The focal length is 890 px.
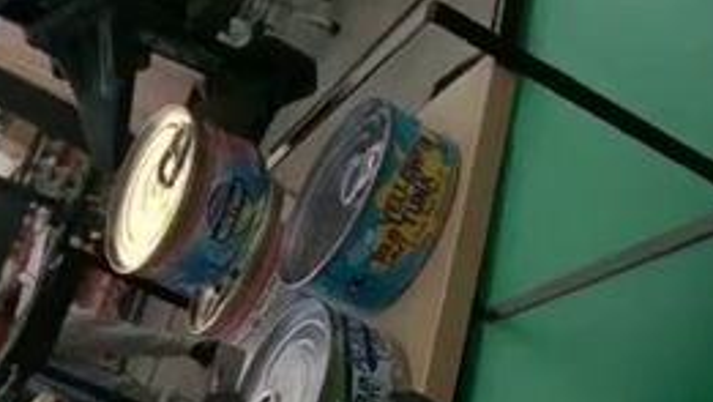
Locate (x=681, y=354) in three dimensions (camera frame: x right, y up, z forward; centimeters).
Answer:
(14.4, -7.0, 41.7)

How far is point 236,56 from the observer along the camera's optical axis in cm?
47.5

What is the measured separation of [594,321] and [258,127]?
204 mm

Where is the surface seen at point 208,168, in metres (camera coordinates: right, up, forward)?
(-0.066, 0.014, 0.387)

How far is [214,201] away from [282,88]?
0.118 metres

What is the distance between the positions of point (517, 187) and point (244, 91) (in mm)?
224

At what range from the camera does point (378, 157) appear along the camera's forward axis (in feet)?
1.091

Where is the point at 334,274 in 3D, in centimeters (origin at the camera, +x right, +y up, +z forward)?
(-0.9, -2.8, 33.6)

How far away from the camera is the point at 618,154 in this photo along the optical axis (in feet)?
1.750

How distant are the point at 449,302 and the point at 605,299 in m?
0.194

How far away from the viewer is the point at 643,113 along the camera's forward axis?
53.0cm

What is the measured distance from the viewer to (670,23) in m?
0.548

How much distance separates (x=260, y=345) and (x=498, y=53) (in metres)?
0.150

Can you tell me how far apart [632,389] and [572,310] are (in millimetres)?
76

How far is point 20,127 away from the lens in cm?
488.3

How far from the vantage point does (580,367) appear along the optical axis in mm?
473

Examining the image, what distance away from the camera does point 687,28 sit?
532mm

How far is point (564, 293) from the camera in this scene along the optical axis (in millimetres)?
517
